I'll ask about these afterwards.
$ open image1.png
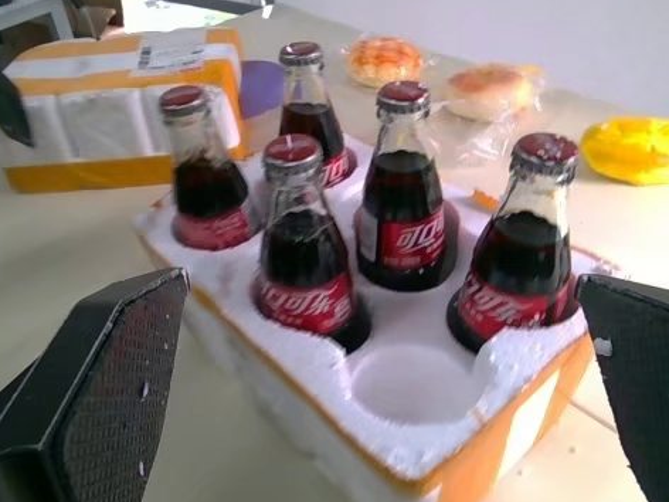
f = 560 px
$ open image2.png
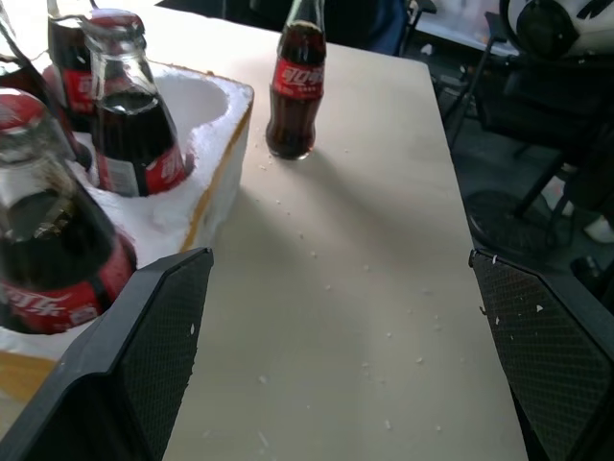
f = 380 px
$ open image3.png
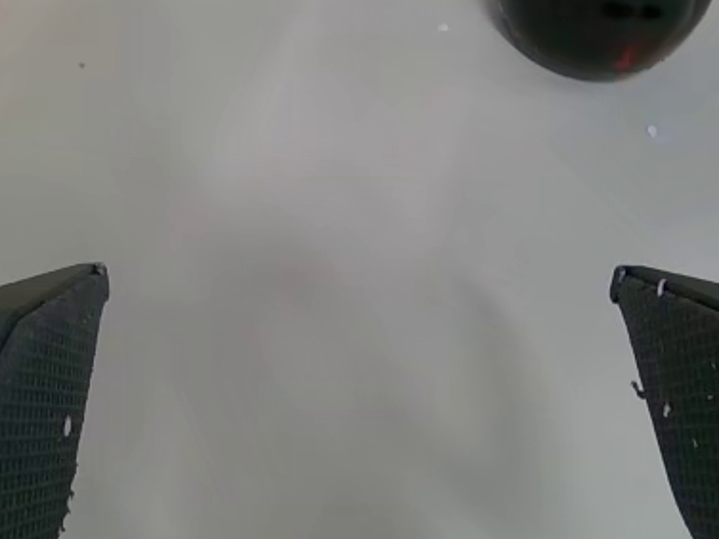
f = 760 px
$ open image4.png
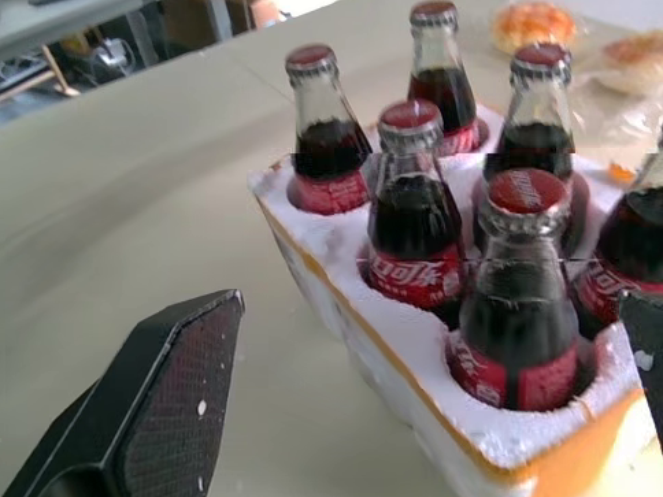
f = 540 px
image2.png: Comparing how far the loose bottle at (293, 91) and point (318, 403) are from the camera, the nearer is point (318, 403).
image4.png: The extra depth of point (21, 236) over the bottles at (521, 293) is 13.6 inches.
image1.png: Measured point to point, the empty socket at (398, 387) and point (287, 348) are 2.3 inches apart.
